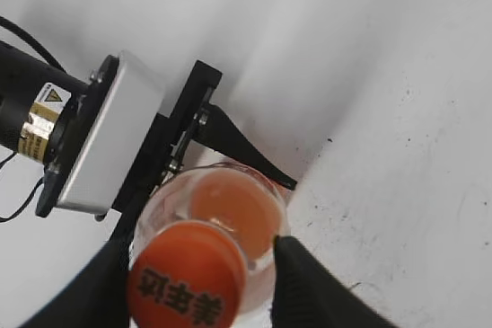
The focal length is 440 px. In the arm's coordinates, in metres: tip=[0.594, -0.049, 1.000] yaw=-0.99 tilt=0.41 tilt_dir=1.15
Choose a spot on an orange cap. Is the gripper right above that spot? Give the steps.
Orange cap: at (185, 284)
Where the gripper would land: (202, 274)
Offset right in the picture ≈ -0.002 m
Offset up in the picture ≈ 0.001 m
Picture right, in the arm's axes = (cos(yaw), sin(yaw)) = (cos(-0.99), sin(-0.99)) = (0.549, -0.836)
Picture up, in the arm's axes = (-sin(yaw), cos(yaw)) = (0.836, 0.549)
Move = offset right × picture right + offset up × picture up = -0.002 × (0.549, -0.836) + 0.001 × (0.836, 0.549) = (0.000, 0.002) m
Target = tip + move = (0.594, -0.049) + (0.000, 0.002) = (0.594, -0.047) m
Length of the move = √(0.000² + 0.002²) = 0.002 m
Lined up (within 0.02 m)? 0.002 < 0.02, so yes
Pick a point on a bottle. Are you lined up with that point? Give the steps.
Bottle: at (207, 227)
Where the gripper would land: (202, 274)
Offset right in the picture ≈ 0.001 m
Offset up in the picture ≈ 0.012 m
Picture right, in the arm's axes = (cos(yaw), sin(yaw)) = (cos(-0.99), sin(-0.99)) = (0.549, -0.836)
Picture up, in the arm's axes = (-sin(yaw), cos(yaw)) = (0.836, 0.549)
Move = offset right × picture right + offset up × picture up = 0.001 × (0.549, -0.836) + 0.012 × (0.836, 0.549) = (0.011, 0.006) m
Target = tip + move = (0.594, -0.049) + (0.011, 0.006) = (0.605, -0.043) m
Length of the move = √(0.011² + 0.006²) = 0.013 m
Lined up (within 0.02 m)? 0.013 < 0.02, so yes
